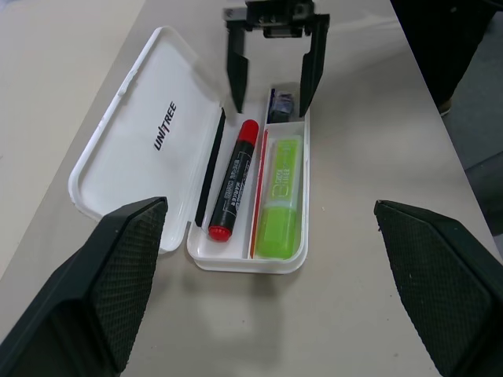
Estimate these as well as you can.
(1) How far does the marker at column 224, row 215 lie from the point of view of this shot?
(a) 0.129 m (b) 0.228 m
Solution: b
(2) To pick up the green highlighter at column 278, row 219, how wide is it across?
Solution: 0.023 m.
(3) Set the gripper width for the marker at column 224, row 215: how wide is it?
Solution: 0.017 m.
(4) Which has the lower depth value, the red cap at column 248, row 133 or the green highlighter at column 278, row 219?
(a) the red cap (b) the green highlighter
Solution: b
